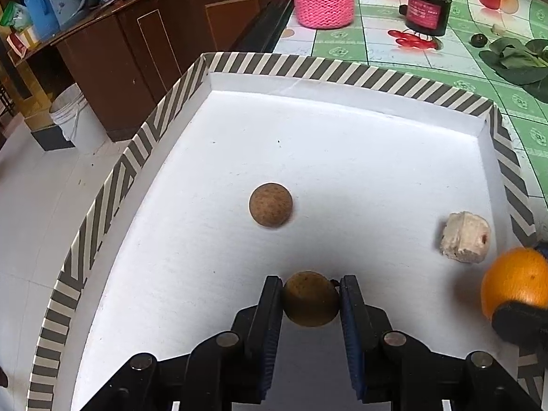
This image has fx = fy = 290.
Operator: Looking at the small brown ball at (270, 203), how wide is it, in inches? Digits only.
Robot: 0.9
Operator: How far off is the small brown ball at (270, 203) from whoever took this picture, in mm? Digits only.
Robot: 141
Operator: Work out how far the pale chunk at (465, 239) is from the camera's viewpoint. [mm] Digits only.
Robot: 127
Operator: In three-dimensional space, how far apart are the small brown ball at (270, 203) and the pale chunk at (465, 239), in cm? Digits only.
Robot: 9.8
